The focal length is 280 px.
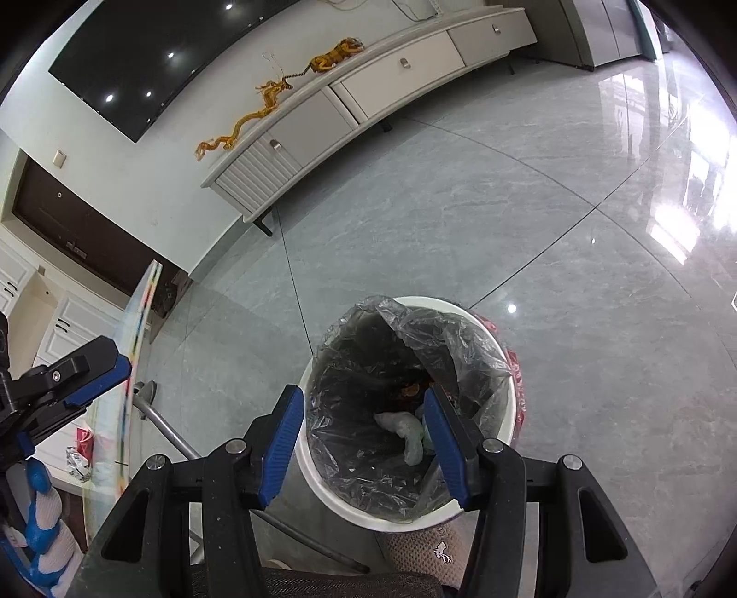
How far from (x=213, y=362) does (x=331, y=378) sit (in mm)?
892

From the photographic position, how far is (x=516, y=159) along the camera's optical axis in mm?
647

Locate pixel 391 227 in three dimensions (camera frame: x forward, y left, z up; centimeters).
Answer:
(78.7, -8.0, 26.9)

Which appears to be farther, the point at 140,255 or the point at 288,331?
the point at 140,255

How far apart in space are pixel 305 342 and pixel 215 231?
3.428ft

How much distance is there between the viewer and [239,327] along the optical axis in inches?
39.56

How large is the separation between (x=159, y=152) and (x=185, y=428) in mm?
1285

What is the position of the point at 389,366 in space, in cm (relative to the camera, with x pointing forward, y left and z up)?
(37.2, -3.5, -6.0)

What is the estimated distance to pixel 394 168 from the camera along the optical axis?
92.1 centimetres

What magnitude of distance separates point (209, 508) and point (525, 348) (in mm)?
526

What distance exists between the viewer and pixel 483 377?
0.213 metres

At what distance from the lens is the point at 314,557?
469mm

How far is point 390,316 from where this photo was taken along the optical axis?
0.914 ft

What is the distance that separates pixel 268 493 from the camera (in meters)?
0.067

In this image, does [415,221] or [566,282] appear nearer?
[566,282]

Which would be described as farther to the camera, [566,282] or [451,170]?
[451,170]

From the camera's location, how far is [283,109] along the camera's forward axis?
80.9 cm

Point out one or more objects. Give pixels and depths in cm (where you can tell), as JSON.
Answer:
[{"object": "crumpled clear bag", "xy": [401, 428]}, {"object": "liner", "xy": [442, 336], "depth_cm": 24.7}]
